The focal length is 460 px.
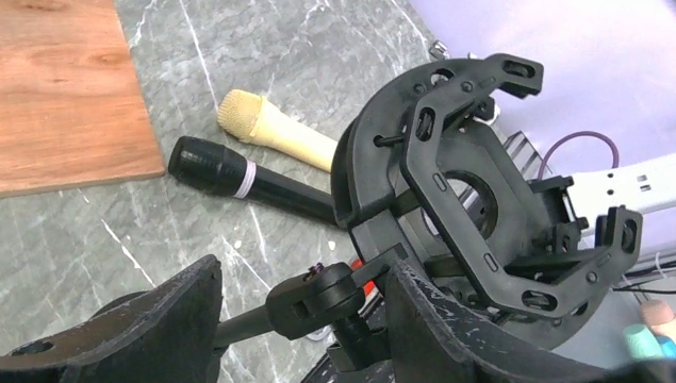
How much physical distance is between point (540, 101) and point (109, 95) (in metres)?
0.642

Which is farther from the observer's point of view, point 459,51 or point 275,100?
point 459,51

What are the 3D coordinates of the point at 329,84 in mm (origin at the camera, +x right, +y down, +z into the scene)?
(-11, -133, 579)

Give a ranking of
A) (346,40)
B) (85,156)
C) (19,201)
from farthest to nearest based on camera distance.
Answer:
(346,40), (85,156), (19,201)

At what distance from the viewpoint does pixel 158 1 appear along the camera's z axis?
479 millimetres

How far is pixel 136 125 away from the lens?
15.71 inches

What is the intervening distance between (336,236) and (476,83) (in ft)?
1.119

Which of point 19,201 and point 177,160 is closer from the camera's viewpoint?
point 19,201

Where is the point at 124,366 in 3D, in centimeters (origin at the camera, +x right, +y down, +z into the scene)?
(-3.5, 2.9, 7.2)

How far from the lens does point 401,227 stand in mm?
154

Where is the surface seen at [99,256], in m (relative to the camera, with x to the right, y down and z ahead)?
(-0.188, 0.052, 0.353)

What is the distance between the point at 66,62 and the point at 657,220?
0.834m

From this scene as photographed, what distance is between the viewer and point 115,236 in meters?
0.366

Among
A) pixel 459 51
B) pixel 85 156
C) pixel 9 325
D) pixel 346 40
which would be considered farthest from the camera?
pixel 459 51

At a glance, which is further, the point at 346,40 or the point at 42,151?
the point at 346,40

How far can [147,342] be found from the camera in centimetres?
8.2

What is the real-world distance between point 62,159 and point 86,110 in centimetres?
5.0

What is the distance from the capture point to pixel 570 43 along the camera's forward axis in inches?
27.24

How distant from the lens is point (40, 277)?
32.5cm

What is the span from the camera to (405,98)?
164 millimetres

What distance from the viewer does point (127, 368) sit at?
2.90 inches

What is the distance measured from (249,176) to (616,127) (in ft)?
1.928

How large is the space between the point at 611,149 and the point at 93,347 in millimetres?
809
